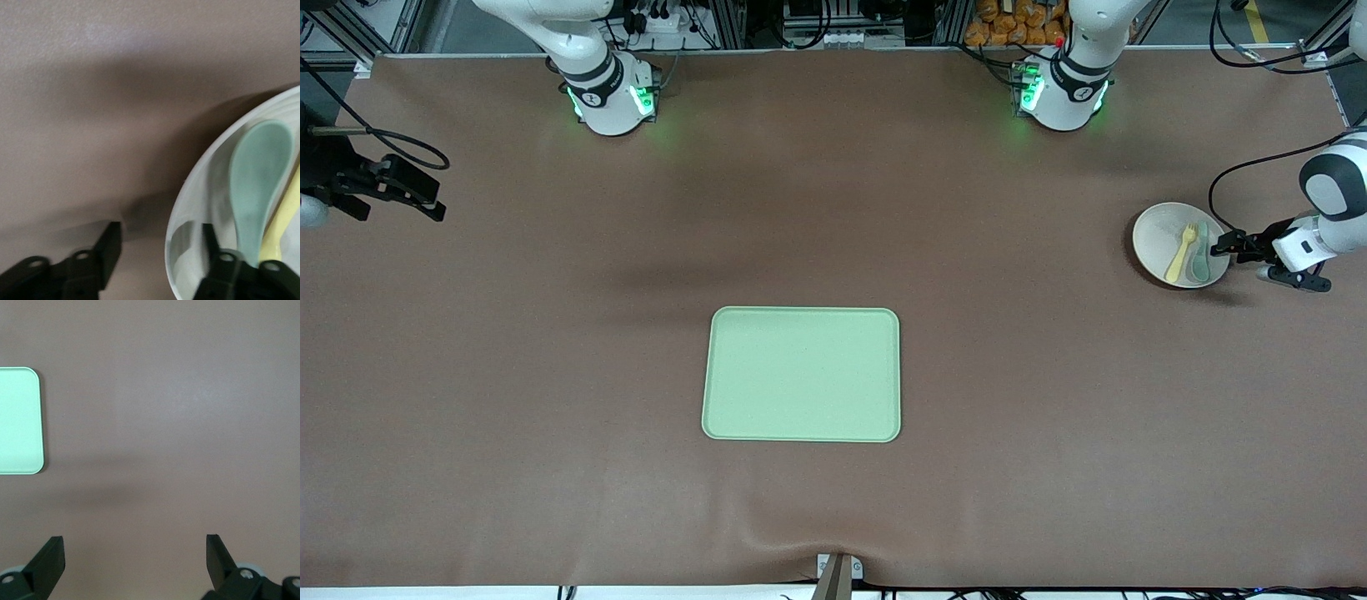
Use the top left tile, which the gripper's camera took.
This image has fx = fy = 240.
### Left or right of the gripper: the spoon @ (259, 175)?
right

